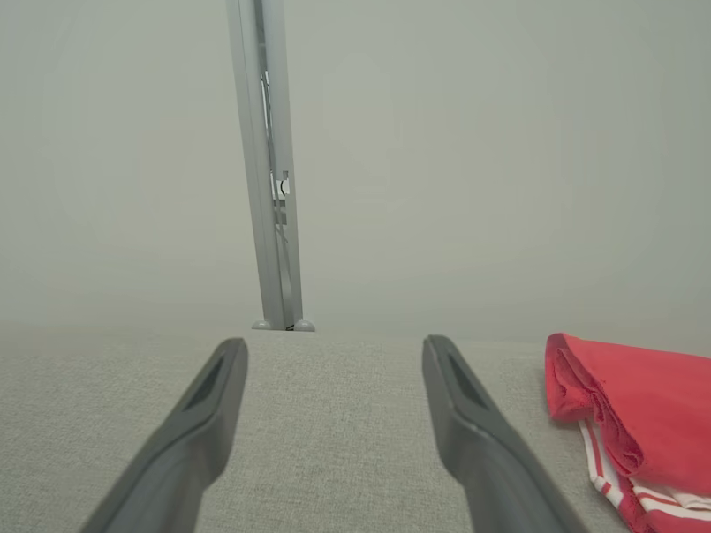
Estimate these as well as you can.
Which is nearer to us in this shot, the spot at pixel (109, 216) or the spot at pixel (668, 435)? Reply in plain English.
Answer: The spot at pixel (668, 435), by the look of it.
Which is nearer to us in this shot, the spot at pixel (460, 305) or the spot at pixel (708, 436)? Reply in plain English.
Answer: The spot at pixel (708, 436), by the look of it.
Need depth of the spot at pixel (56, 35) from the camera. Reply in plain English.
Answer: Roughly 0.636 meters from the viewpoint.
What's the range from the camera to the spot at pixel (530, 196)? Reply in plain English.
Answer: I'd estimate 0.661 meters.
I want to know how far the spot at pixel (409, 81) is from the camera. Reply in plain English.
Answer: 0.627 meters from the camera.
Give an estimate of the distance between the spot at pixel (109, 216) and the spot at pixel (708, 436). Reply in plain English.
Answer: 0.820 meters
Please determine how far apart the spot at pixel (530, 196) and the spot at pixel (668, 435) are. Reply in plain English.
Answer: Straight line: 0.449 meters.
